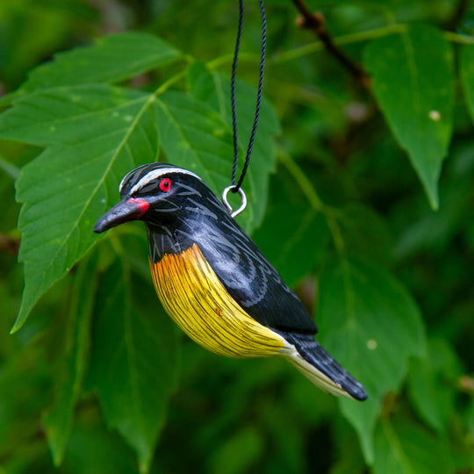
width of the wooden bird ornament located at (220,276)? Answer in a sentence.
Edge to edge, the wooden bird ornament located at (220,276) spans 2.8 cm.
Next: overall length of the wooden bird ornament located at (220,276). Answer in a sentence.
From one end to the other, the wooden bird ornament located at (220,276) is roughly 8.2 cm.
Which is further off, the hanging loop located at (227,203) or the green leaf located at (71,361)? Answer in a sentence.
From the camera's viewpoint, the farther of the hanging loop located at (227,203) and the green leaf located at (71,361) is the green leaf.
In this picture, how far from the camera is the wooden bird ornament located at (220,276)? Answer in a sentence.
Along the camera's viewing axis, the wooden bird ornament located at (220,276) is 20.5 cm out.
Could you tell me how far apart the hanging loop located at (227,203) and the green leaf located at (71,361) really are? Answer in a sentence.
Between the hanging loop located at (227,203) and the green leaf located at (71,361), the distance is 9.2 cm.
